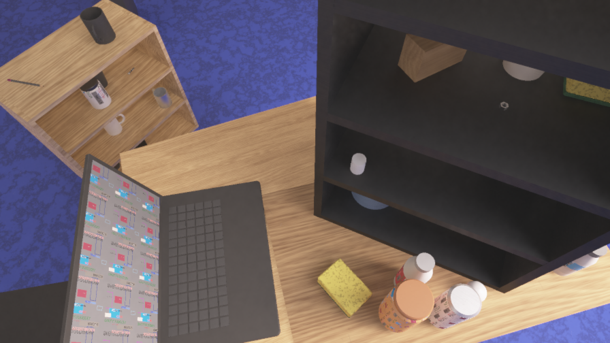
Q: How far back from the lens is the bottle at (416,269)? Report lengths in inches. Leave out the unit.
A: 24.2
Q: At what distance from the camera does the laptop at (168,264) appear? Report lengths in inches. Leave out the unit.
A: 29.4
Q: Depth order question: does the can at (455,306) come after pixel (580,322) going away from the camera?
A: No
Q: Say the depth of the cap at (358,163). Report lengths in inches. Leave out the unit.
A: 24.3
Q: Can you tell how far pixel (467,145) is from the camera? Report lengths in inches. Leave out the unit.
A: 18.3
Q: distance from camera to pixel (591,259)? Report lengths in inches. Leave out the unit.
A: 25.9
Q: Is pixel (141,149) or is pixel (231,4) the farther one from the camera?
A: pixel (231,4)
